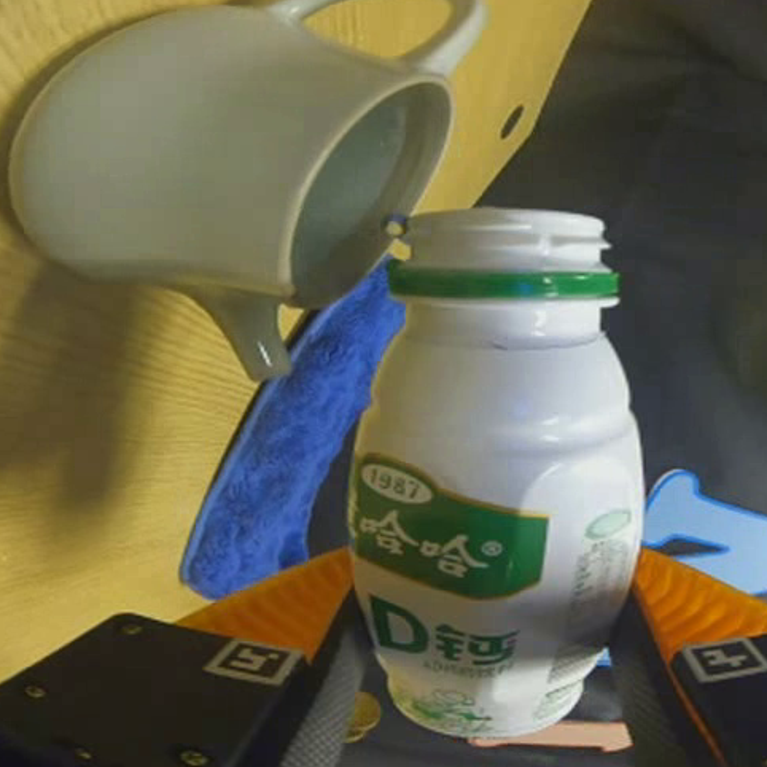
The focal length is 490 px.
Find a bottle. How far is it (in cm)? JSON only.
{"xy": [495, 454], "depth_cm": 7.6}
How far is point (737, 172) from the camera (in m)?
0.546
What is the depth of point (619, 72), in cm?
52.8
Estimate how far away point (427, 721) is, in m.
0.106
